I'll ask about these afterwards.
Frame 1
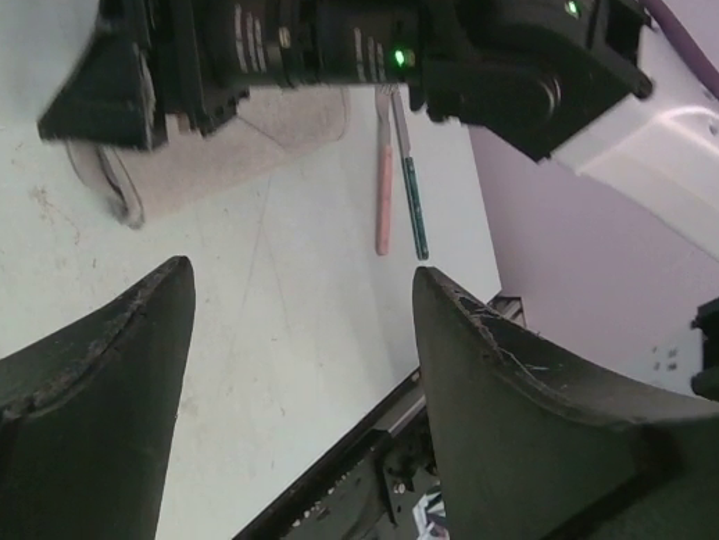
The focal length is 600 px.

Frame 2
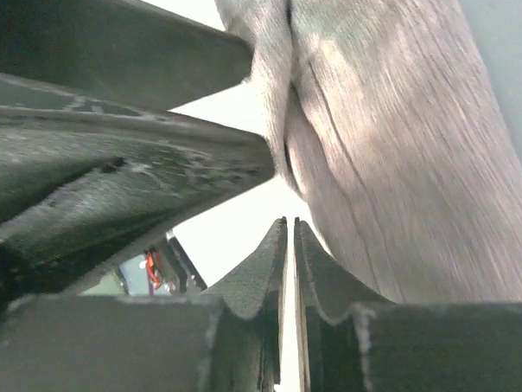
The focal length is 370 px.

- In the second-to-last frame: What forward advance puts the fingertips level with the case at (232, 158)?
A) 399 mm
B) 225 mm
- B
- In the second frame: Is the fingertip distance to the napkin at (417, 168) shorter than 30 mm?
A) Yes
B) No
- B
